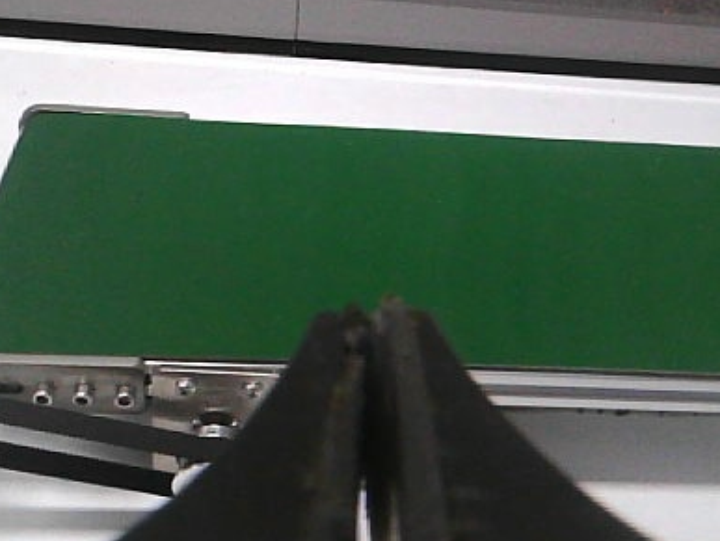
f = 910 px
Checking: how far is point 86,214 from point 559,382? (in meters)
Close to 0.208 m.
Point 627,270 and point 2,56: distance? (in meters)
Around 0.419 m, point to point.
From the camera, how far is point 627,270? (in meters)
It's 0.399 m away.
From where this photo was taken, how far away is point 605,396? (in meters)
Roughly 0.366 m.
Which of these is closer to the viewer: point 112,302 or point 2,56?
Point 112,302 is nearer the lens.
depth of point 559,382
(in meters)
Its depth is about 0.359 m.
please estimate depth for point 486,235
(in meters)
About 0.408 m from the camera.
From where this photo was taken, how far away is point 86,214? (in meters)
Depth: 0.392 m.
